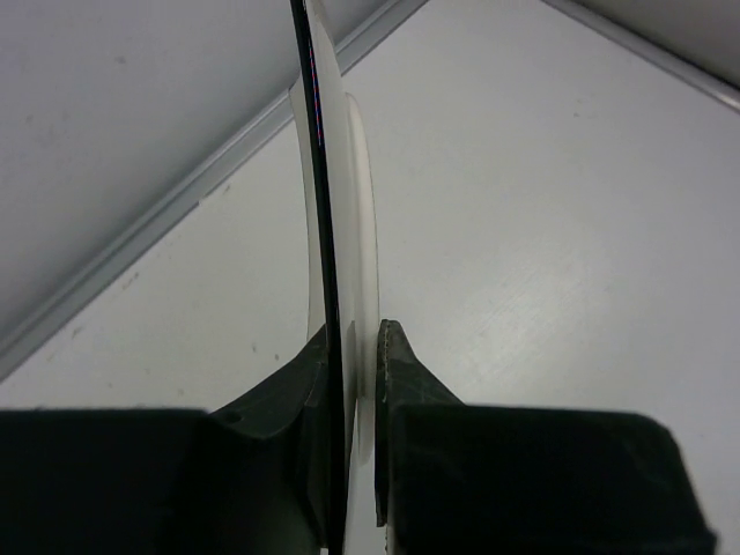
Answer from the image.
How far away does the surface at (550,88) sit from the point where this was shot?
roughly 52.0 centimeters

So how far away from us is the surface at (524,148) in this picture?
roughly 50.0 centimeters

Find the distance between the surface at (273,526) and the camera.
roughly 6.3 centimeters

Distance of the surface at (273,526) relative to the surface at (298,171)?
roughly 50.2 centimeters

